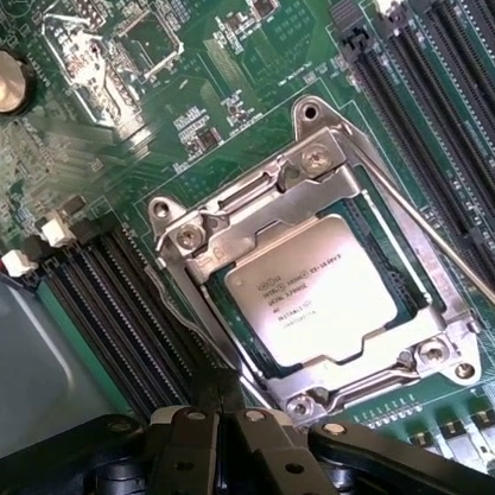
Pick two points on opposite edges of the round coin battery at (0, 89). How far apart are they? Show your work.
Real size ≈ 2.0 cm
Edges: (0, 50), (0, 112)
Size in pixels = 112 - 50 = 62 px
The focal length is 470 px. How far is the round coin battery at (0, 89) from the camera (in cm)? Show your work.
Depth = focal length * real size / size in pixels = 470 * 2.0 / 62 = 15.2 cm
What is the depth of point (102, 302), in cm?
17.1
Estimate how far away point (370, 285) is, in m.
0.141
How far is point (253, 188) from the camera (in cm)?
14.3
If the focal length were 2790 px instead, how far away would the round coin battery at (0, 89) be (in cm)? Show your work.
Depth = focal length * real size / size in pixels = 2790 * 2.0 / 62 = 90.0 cm
